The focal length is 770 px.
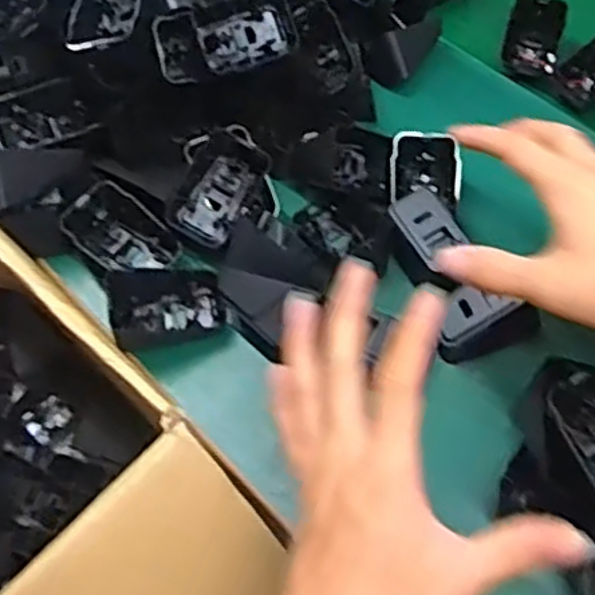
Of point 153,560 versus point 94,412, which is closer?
point 153,560

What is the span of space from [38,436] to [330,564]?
0.313 m

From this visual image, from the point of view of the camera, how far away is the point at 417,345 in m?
0.364

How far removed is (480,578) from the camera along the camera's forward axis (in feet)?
1.110

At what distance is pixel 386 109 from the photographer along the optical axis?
58.9 centimetres

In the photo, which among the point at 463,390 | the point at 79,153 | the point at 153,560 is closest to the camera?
the point at 153,560

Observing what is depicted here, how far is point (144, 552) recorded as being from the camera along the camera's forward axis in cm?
40.7

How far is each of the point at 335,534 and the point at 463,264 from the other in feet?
0.449

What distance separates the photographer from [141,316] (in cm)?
51.2

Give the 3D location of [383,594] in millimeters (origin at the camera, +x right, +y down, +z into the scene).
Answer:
(38, 122, 344)

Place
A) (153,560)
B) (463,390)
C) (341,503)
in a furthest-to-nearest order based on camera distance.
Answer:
(463,390), (153,560), (341,503)

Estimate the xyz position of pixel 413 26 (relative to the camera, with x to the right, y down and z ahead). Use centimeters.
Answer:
(9.2, -21.7, 58.6)

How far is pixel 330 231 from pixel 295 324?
0.142 m

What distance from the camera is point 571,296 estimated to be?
33.9 centimetres

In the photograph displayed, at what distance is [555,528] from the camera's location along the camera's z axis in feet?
1.097

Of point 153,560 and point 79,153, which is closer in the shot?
point 153,560

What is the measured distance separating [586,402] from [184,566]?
0.215 metres

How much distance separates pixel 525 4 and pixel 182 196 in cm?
32.8

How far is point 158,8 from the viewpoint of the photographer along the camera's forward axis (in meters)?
0.519

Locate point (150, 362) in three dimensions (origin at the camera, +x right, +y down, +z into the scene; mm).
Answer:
(-89, 37, 507)

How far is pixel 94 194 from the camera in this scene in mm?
525

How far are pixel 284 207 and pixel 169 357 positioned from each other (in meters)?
0.124
